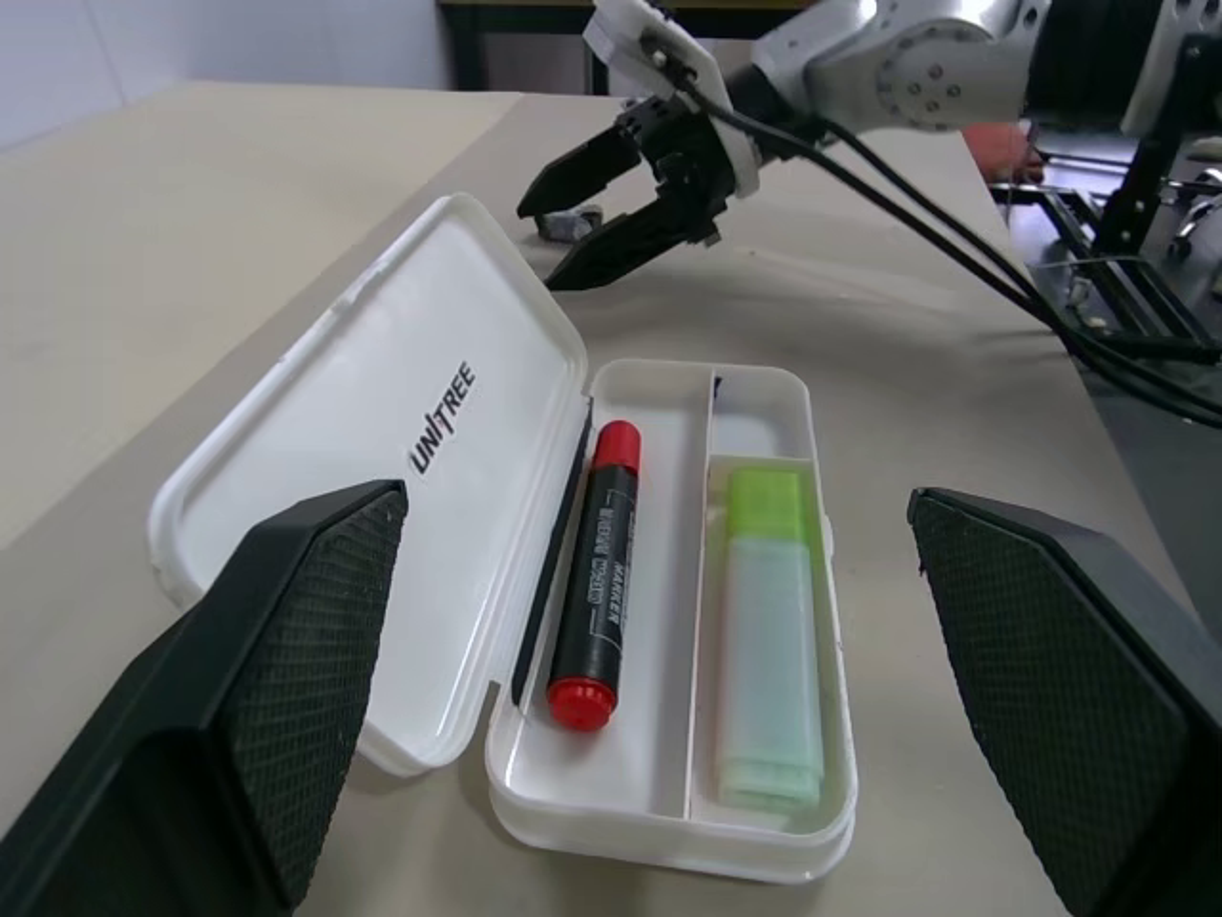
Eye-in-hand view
How far would I have to move to get from the green highlighter near (772, 631) to the red marker near (590, 577) in a straight line in inches?
2.0 in
Could you tell me whether the green highlighter near (772, 631) would fit into a gap 0.5 in wide?
no
